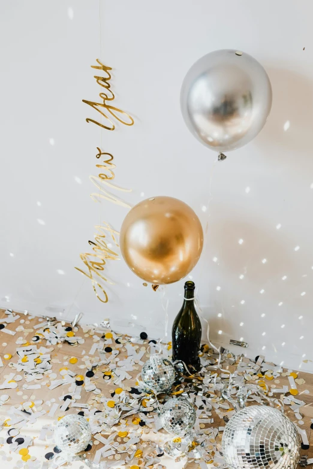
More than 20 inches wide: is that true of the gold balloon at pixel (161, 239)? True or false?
False
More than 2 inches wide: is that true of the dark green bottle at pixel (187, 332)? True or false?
True
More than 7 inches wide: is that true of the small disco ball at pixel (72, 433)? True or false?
False
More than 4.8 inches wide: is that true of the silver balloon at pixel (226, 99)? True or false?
True
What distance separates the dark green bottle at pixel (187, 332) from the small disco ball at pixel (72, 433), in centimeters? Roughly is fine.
It's about 54 centimeters.
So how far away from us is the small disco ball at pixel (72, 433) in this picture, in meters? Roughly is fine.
That's 2.19 meters.
